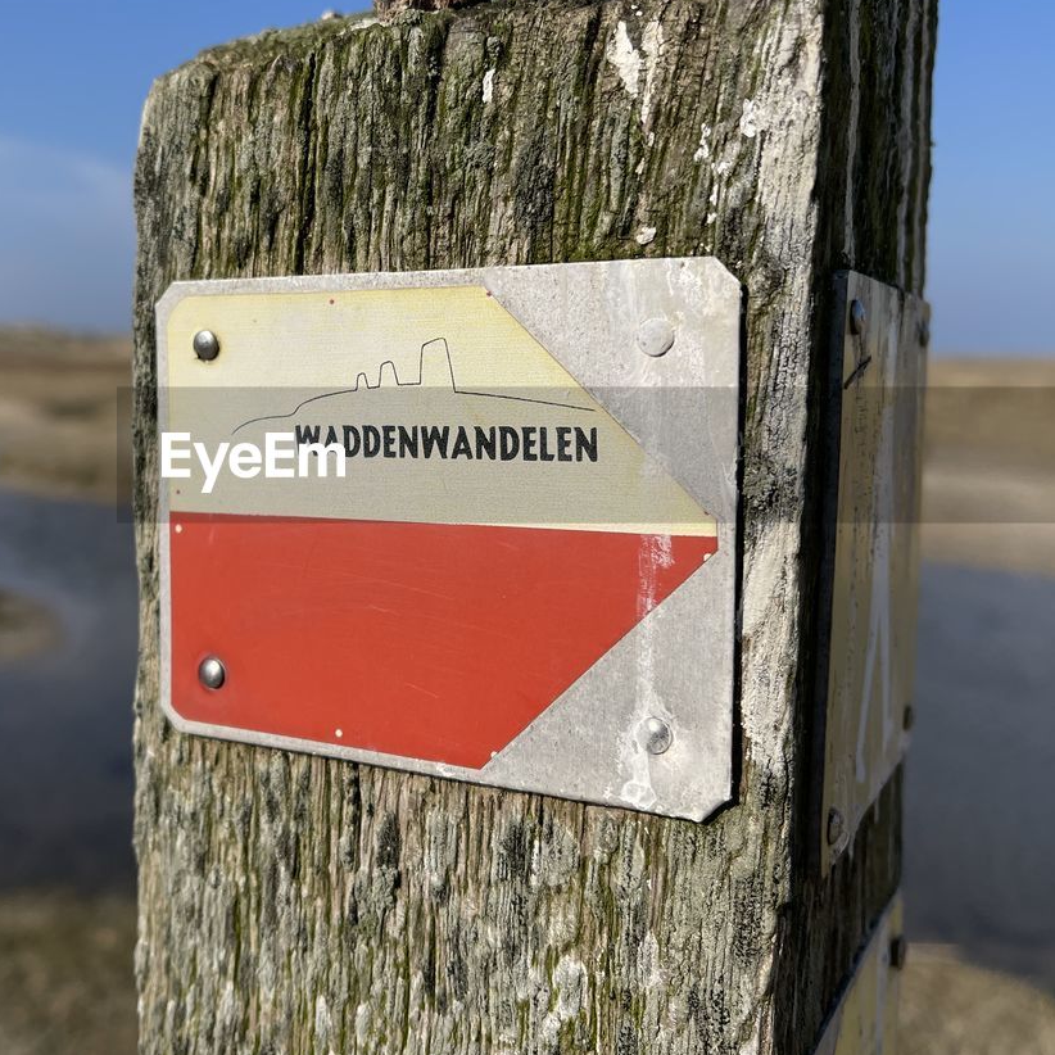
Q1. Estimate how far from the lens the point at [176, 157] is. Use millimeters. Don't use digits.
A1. Two hundred ninety-six millimetres

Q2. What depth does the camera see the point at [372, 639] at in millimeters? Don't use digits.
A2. Two hundred seventy-five millimetres

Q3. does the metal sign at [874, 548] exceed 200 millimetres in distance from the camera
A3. Yes

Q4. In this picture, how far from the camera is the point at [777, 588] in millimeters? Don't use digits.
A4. Two hundred forty millimetres

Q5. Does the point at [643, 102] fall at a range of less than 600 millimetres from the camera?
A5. Yes

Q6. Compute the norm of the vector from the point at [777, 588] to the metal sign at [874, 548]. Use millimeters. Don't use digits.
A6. Fifty-two millimetres

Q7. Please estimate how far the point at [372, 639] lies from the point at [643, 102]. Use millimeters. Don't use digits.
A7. One hundred twelve millimetres

